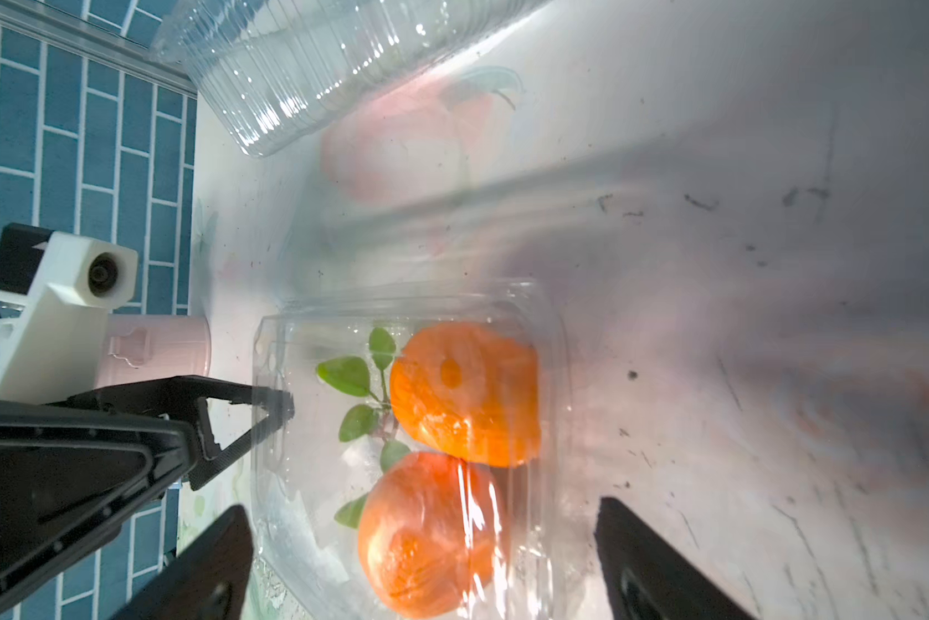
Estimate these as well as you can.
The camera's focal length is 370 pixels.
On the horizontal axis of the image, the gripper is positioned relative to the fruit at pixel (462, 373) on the left.
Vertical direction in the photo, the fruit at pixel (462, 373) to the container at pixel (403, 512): down.
